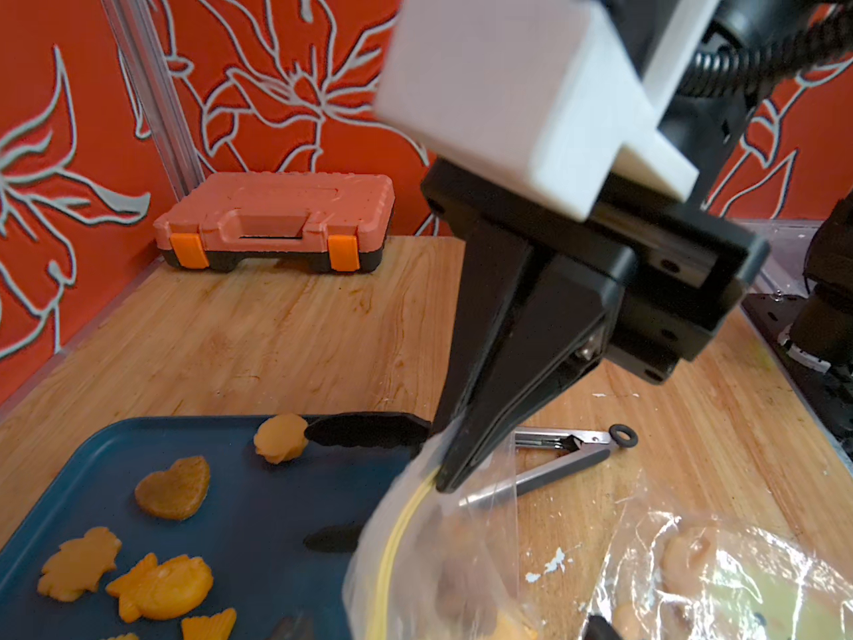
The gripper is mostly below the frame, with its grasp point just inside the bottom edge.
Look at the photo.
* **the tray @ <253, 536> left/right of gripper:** left
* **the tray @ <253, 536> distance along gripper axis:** 6 inches
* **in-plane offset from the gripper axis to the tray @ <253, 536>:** 5 inches to the left; 5 inches down
